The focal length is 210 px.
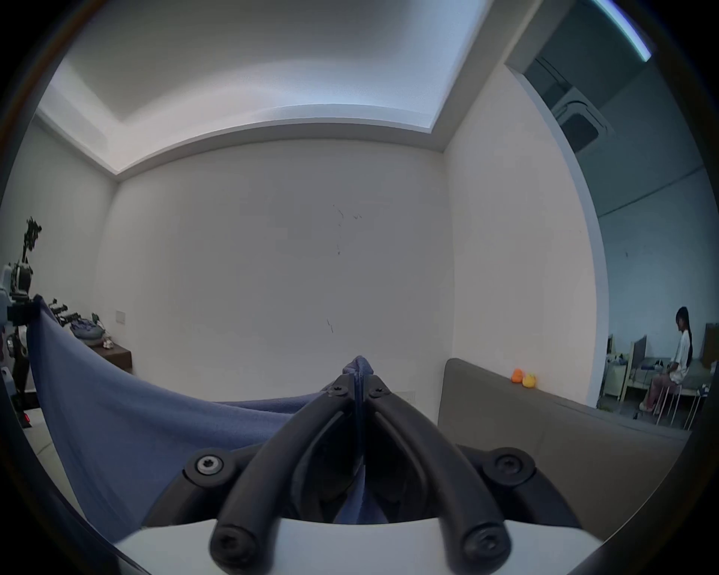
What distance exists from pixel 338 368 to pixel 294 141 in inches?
58.72

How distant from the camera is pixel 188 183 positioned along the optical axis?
44.51 inches

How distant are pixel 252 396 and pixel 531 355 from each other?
129.4 centimetres

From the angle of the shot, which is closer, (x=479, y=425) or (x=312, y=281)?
(x=479, y=425)

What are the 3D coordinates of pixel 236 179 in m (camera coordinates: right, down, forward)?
(-0.830, -0.732, 1.155)

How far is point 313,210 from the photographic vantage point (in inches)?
45.41

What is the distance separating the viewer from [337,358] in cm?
104.5

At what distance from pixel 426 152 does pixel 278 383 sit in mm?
1737

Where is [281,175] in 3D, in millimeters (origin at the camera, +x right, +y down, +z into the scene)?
(-496, -714, 1175)

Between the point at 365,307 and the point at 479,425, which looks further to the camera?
the point at 365,307

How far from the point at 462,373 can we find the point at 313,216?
1.12 m

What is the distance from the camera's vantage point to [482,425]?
1.950 feet

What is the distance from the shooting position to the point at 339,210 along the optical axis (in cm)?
116.2

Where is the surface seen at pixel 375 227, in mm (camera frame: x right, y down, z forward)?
(89, -342, 1159)

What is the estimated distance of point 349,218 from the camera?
1.16 meters

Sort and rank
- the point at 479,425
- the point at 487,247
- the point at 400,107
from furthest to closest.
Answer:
the point at 400,107 → the point at 487,247 → the point at 479,425

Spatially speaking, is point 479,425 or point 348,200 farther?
point 348,200

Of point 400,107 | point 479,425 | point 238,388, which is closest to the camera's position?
point 479,425

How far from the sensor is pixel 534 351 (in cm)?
50.2

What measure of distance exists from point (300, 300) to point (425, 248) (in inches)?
29.40

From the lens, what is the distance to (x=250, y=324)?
1.04m

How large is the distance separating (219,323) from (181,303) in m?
0.33

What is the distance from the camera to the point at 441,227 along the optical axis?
117.9 centimetres
